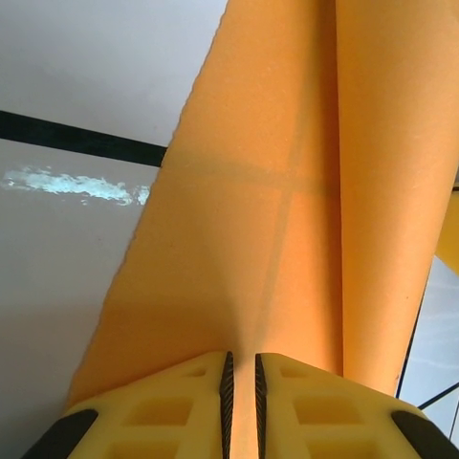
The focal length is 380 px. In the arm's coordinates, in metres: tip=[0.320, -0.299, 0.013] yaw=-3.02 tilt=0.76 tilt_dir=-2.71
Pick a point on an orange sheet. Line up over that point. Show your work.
Orange sheet: pixel (260, 210)
Where the gripper would land: (234, 362)
Gap right in the picture ≈ 0.008 m
Gap up in the picture ≈ 0.038 m
Picture right, in the arm's axes = (cos(yaw), sin(yaw)) = (cos(-3.02), sin(-3.02)) = (-0.993, -0.121)
Picture up, in the arm's axes = (-sin(yaw), cos(yaw)) = (0.121, -0.993)
Move = gap right × picture right + gap up × picture up = 0.008 × (-0.993, -0.121) + 0.038 × (0.121, -0.993) = (-0.003, -0.039) m
Target = tip + move = (0.320, -0.299) + (-0.003, -0.039) = (0.317, -0.338) m
Distance to move = √((-0.003)² + (-0.039)²) = 0.039 m
Already lined up (within 0.02 m)? 0.039 ≥ 0.02, so no
